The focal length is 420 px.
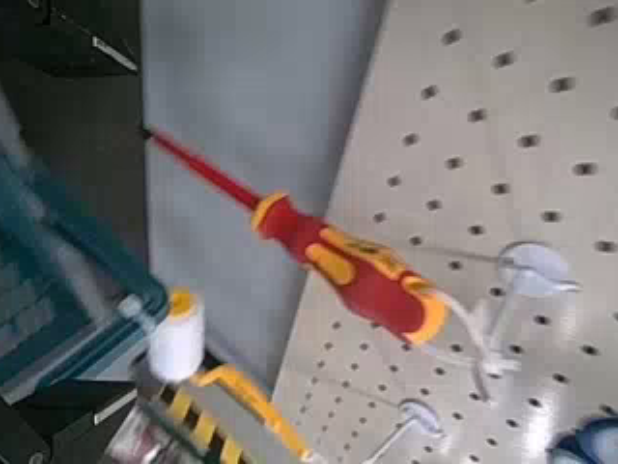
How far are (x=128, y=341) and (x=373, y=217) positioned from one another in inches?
6.86

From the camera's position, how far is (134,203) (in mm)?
520

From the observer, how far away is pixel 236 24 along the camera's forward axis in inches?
12.77

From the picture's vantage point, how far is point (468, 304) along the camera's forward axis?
0.259 meters

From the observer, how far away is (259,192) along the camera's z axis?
38.7 centimetres

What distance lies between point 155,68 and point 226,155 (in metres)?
0.112

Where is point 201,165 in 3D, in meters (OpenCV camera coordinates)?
(-0.057, -0.036, 0.229)

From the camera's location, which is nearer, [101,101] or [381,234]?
[381,234]

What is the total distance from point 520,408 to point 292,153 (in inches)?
9.81

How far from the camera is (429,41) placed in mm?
212

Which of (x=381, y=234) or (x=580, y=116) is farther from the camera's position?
(x=381, y=234)

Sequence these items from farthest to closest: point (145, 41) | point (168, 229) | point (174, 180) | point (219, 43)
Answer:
1. point (168, 229)
2. point (174, 180)
3. point (145, 41)
4. point (219, 43)

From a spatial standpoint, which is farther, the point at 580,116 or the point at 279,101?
the point at 279,101

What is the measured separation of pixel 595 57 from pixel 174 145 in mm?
210

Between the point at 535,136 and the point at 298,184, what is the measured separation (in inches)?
7.73

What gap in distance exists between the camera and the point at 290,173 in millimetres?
353

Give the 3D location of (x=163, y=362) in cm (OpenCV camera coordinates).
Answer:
(-11.1, 10.0, 32.7)

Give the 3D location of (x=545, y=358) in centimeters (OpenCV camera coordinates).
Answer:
(14.2, 7.6, 24.0)

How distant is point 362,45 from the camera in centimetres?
26.7

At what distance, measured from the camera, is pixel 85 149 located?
17.64 inches

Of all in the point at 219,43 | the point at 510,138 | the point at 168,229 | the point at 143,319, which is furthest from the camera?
the point at 168,229

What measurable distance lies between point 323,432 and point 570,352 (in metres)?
0.281

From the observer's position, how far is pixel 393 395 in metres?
0.340
